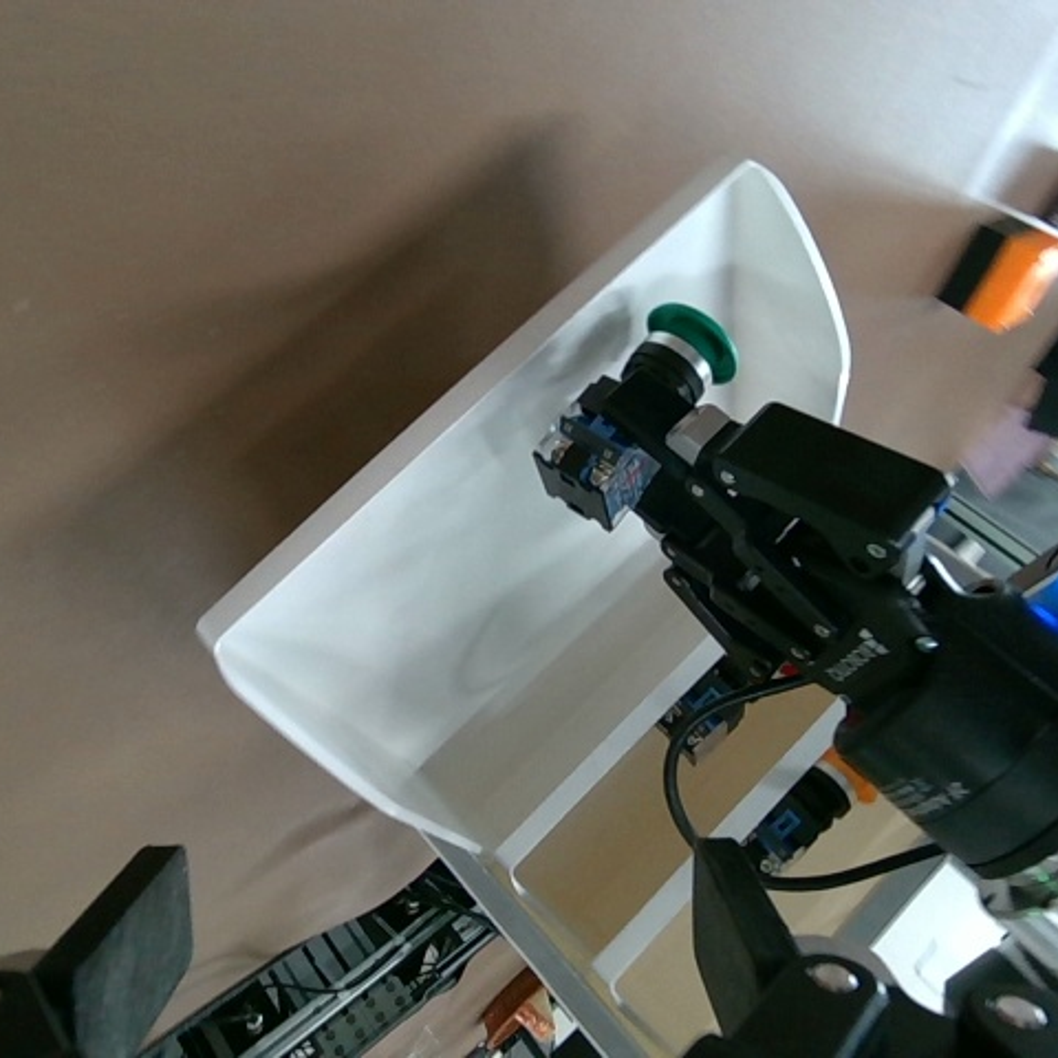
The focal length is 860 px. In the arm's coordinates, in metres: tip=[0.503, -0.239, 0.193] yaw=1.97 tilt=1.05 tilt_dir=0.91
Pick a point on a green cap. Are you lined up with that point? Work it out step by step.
Green cap: at (673, 318)
Going straight down, the gripper lands at: (20, 342)
Error right in the picture ≈ 0.181 m
Error up in the picture ≈ -0.031 m, ignoring height (the point only appears above the landing spot because of the viewpoint)
Picture right, in the arm's axes = (cos(yaw), sin(yaw)) = (cos(1.97), sin(1.97)) = (-0.389, 0.921)
Picture up, in the arm's axes = (-sin(yaw), cos(yaw)) = (-0.921, -0.389)
Move = error right · picture right + error up · picture up = 0.181 · (-0.389, 0.921) + (-0.031) · (-0.921, -0.389) = (-0.042, 0.179) m
Target = tip + move = (0.503, -0.239) + (-0.042, 0.179) = (0.461, -0.060) m
Length of the move = √((-0.042)² + 0.179²) = 0.184 m
Lined up (within 0.02 m)? 0.184 ≥ 0.02, so no
